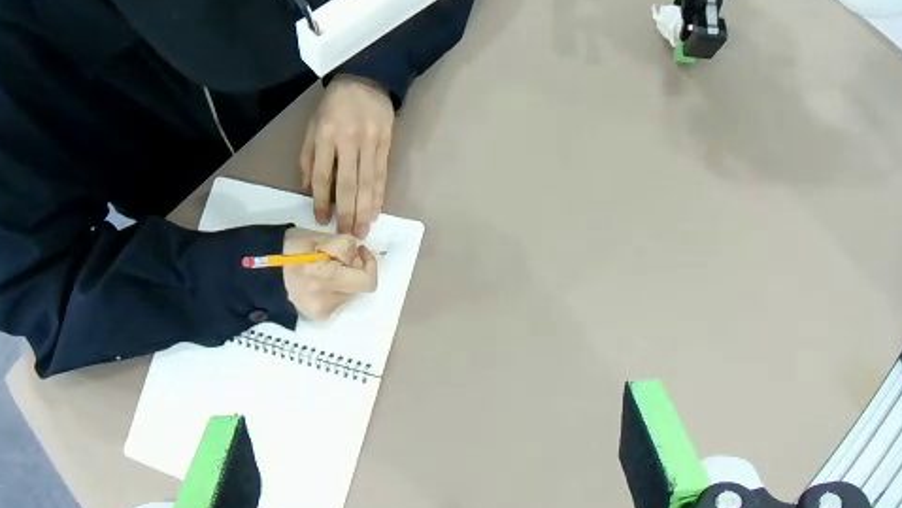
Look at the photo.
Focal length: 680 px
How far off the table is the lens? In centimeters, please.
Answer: 57.9cm
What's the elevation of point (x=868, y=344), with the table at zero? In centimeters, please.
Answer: 0.0cm
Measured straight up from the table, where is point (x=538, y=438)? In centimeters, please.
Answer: 0.0cm
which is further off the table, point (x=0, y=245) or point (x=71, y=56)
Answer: point (x=71, y=56)
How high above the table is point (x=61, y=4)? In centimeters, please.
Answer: 21.0cm
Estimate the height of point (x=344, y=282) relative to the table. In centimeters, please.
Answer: 5.7cm
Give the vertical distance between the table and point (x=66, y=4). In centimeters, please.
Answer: 20.7cm
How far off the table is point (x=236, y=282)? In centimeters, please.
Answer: 5.9cm
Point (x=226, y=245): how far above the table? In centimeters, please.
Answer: 5.7cm
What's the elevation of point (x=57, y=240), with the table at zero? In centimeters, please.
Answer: 8.7cm
